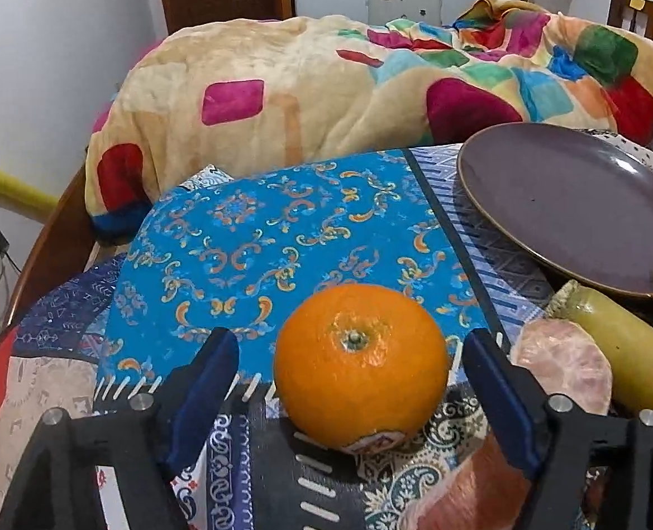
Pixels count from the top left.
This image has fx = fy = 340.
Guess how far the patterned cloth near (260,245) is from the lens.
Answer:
20.2 centimeters.
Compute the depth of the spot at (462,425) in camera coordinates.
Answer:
11.9 centimeters.
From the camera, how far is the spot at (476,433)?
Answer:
11.6 centimeters.
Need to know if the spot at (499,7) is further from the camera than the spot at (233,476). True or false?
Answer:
True.
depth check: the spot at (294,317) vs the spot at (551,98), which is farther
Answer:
The spot at (551,98).
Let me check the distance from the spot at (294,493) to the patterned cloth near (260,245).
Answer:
13.8 centimeters.
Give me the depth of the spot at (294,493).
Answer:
10.9 centimeters.
